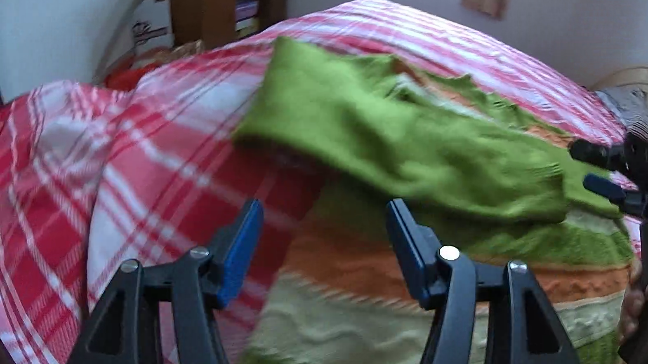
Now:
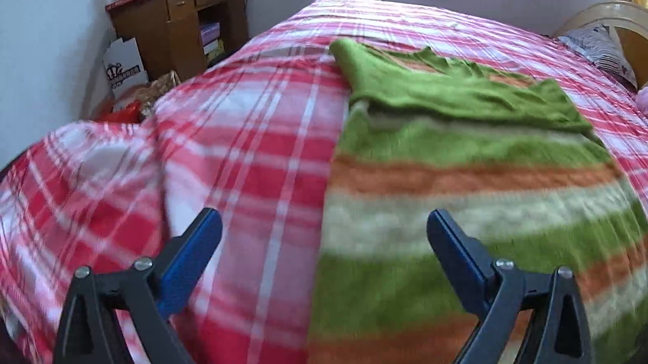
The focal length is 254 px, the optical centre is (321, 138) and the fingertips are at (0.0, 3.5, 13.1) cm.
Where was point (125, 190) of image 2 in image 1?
[64, 184]
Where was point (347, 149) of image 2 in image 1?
[328, 206]
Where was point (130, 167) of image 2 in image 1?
[79, 155]
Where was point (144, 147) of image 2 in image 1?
[100, 135]
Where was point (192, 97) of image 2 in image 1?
[178, 80]
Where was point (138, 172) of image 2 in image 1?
[84, 165]
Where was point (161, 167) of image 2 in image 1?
[102, 168]
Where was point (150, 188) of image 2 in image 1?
[87, 190]
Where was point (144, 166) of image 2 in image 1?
[91, 159]
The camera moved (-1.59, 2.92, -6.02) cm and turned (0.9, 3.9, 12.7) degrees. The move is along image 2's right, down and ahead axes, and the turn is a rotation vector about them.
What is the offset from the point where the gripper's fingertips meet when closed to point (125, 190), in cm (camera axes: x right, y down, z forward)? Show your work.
In image 1: (64, 184)
Lens distortion: too large to triangulate
Estimated depth ≈ 14.7 cm
Right of the camera ≈ -14.9 cm
Down from the camera ≈ 3.9 cm
Offset = (right, down, depth) - fingertips = (-14.9, 3.9, 14.7) - (0.0, 3.5, 13.1) = (-14.9, 0.4, 1.6) cm
Between the fingers? no
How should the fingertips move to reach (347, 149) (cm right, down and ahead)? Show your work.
In image 1: (328, 206)
Lens distortion: small
Without the rotation = (328, 206) rotated by (-0.9, -3.9, -12.7) degrees = (326, 209)
Disparity in y = 209 - 149 = 60 px
Pixels from centre = 209 - 138 = 71 px
Depth = (focal length × move down - pixels from centre × move ahead) / disparity = (254 × 2.92 - 71 × (-6.02)) / 60 = (741.68 - (-427.42)) / 60 = 1169.1 / 60 = 19.5 cm
Right of the camera = (x - centre x) × depth / focal length = (347 - 321) × 19.5 / 254 = 2.0 cm
Down from the camera = (y - centre y) × depth / focal length = (149 - 138) × 19.5 / 254 = 0.8 cm
Offset = (right, down, depth) - fingertips = (2.0, 0.8, 19.5) - (0.0, 3.5, 13.1) = (2.0, -2.7, 6.4) cm
Between the fingers? no
